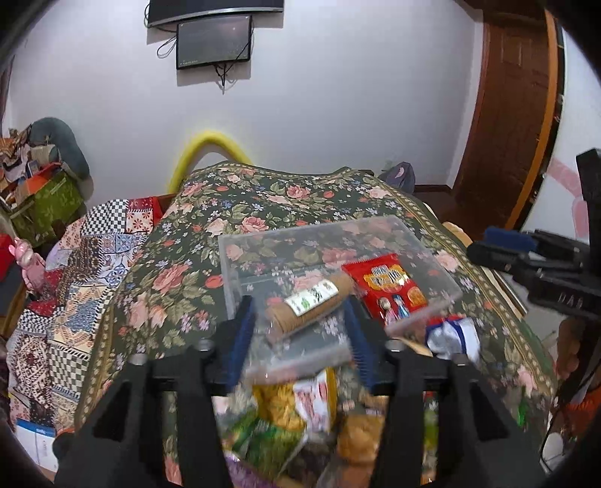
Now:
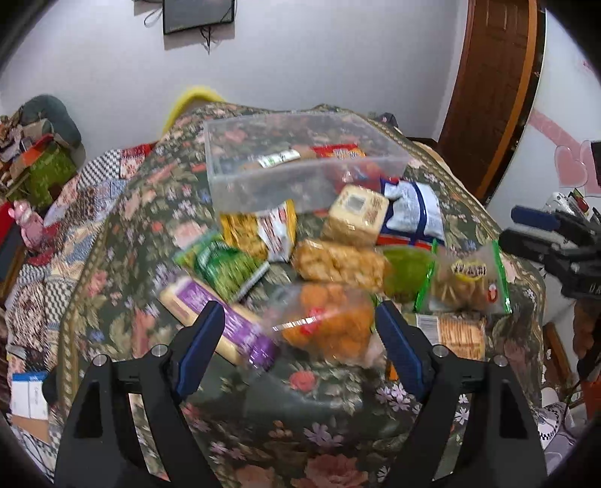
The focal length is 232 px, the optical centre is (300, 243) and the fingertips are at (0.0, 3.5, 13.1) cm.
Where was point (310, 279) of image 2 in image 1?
[351, 462]
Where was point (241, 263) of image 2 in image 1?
[281, 445]
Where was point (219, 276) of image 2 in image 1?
[262, 463]
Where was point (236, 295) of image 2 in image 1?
[279, 473]
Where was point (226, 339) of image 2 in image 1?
out of view
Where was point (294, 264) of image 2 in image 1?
[337, 447]
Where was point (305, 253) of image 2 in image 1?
[349, 445]
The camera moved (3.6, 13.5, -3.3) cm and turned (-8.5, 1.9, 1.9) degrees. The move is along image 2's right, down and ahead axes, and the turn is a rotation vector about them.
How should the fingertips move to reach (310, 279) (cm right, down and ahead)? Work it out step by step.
Same point in image 1: (351, 462)
Lens distortion: too large to triangulate
Depth ≈ 18.7 cm
Right of the camera = (x − centre x) × depth / focal length = (310 − 300) × 18.7 / 232 = 0.8 cm
Down from the camera = (y − centre y) × depth / focal length = (279 − 243) × 18.7 / 232 = 2.9 cm
Offset = (right, down, depth) − fingertips = (0.8, 2.9, 18.7) − (0.0, 3.5, 13.1) = (0.8, -0.6, 5.6) cm
Between the fingers? no
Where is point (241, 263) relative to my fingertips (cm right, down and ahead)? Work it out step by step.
Same point in image 1: (281, 445)
Lens distortion: too large to triangulate
Depth ≈ 20.0 cm
Right of the camera = (x − centre x) × depth / focal length = (241 − 300) × 20.0 / 232 = -5.1 cm
Down from the camera = (y − centre y) × depth / focal length = (263 − 243) × 20.0 / 232 = 1.7 cm
Offset = (right, down, depth) − fingertips = (-5.1, 1.7, 20.0) − (0.0, 3.5, 13.1) = (-5.1, -1.8, 6.9) cm
Between the fingers? no
